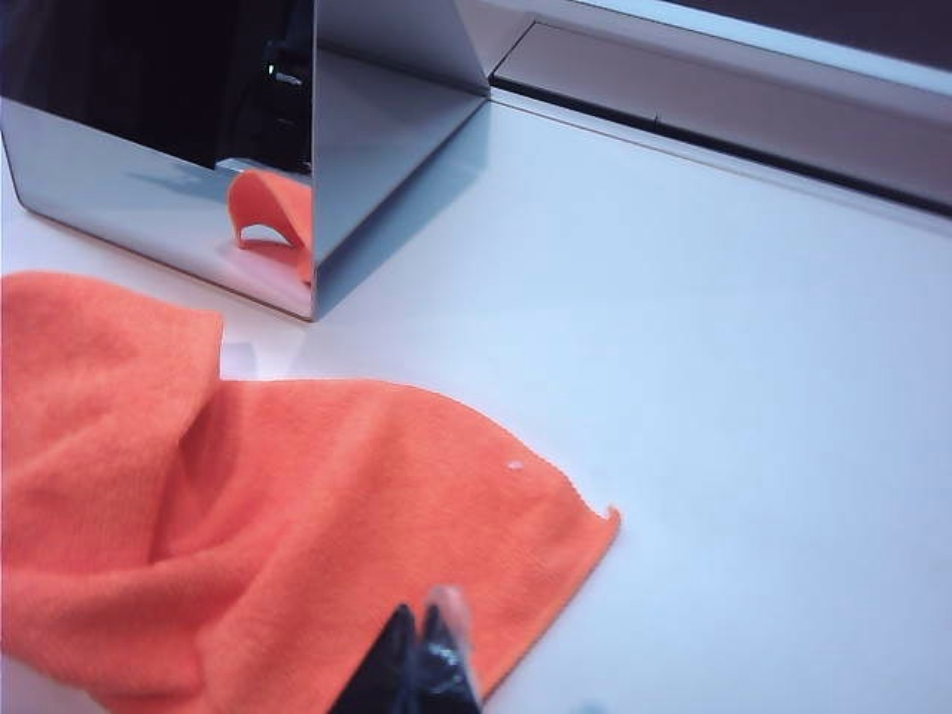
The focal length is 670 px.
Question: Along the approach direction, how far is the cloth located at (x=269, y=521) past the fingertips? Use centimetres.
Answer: 13.1 centimetres

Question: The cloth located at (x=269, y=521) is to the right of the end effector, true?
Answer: No

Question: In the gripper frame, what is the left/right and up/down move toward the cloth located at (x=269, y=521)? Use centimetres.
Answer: 7.9 centimetres left, 11.5 centimetres down

